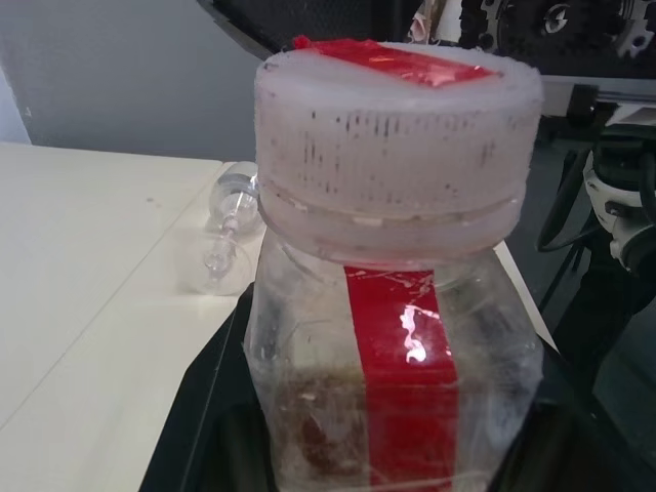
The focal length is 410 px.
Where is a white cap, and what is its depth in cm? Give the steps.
Position in the image: (408, 195)
Opposite edges: (257, 154), (530, 154)
Size in the image = 530 - 257 = 273 px
Physical size ≈ 4.1 cm
Distance from the camera = focal length * physical size / size in the image = 410 * 4.1 / 273 = 6.2 cm
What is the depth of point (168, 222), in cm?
47.6
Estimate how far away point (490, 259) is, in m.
0.066
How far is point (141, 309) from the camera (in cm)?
35.7
